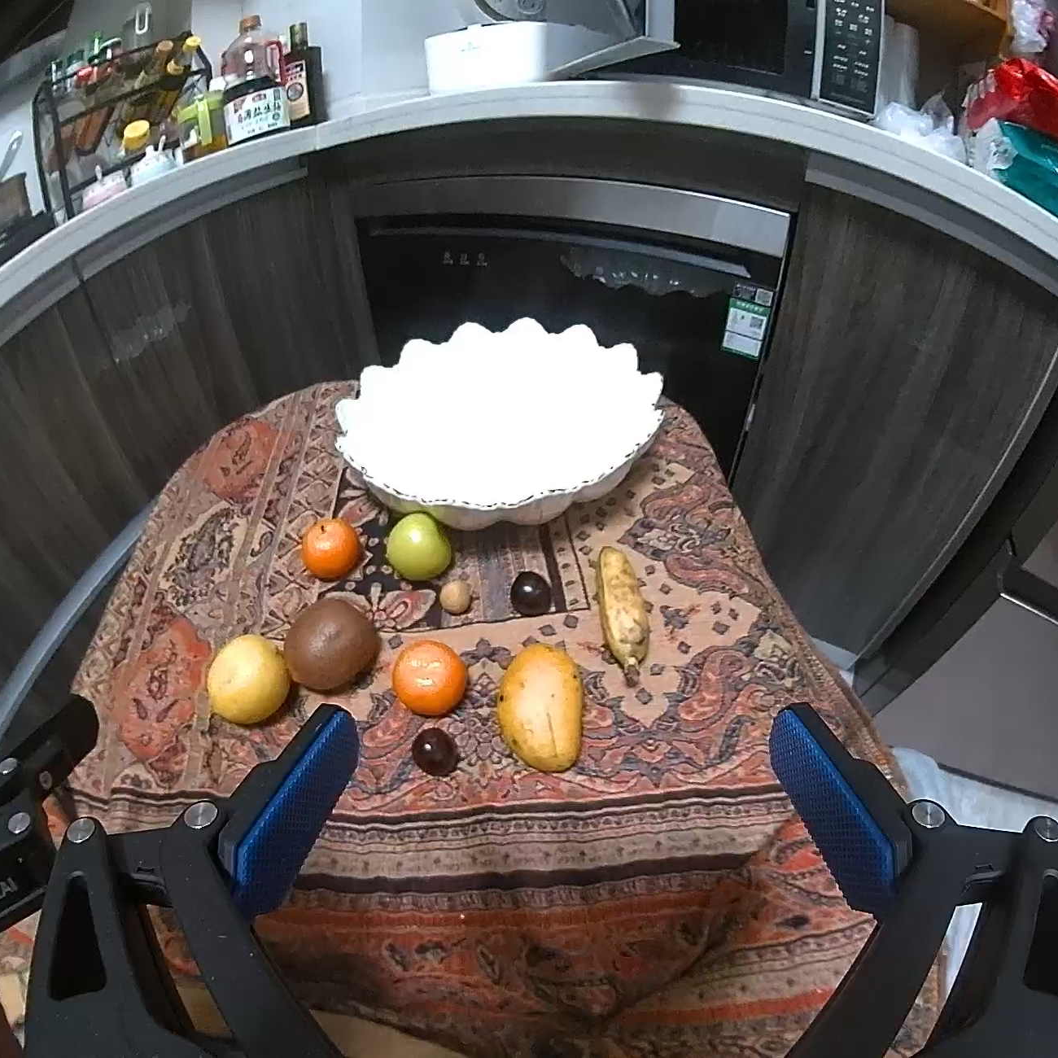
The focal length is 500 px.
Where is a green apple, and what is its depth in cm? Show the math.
Pixel: (417, 548)
Edges: (397, 522), (438, 574)
Size in the image = √((438 - 397)² + (574 - 522)²) = 66 px
Physical size ≈ 4.8 cm
Depth = focal length · physical size / size in the image = 500 · 4.8 / 66 = 36.4 cm
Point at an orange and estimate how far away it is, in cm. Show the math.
Pixel: (426, 670)
Edges: (429, 640), (429, 715)
Size in the image = 715 - 640 = 75 px
Physical size ≈ 4.5 cm
Depth = focal length · physical size / size in the image = 500 · 4.5 / 75 = 30.0 cm
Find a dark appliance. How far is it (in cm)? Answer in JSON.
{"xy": [675, 273], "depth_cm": 47.3}
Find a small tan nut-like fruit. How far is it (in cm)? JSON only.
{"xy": [454, 596], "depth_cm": 33.9}
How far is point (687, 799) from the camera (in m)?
0.26
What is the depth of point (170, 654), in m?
0.31
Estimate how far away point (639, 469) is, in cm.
44.4
